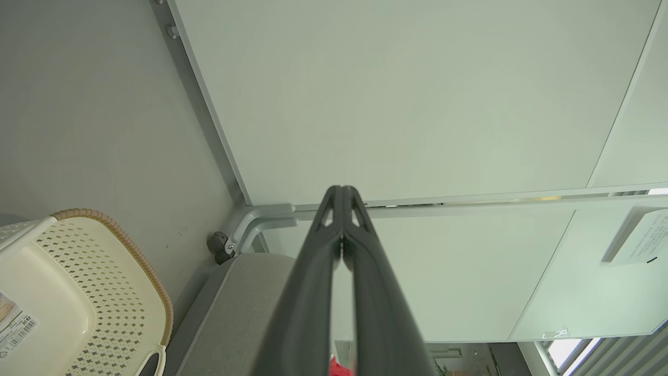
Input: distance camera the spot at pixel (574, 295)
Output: 44.2 in or so.
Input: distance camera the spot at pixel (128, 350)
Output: 16.2 in or so.
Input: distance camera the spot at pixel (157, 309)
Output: 17.3 in or so.
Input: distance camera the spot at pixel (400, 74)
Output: 25.9 in or so.
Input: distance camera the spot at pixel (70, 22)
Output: 17.1 in or so.
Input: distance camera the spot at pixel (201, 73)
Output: 27.3 in or so.
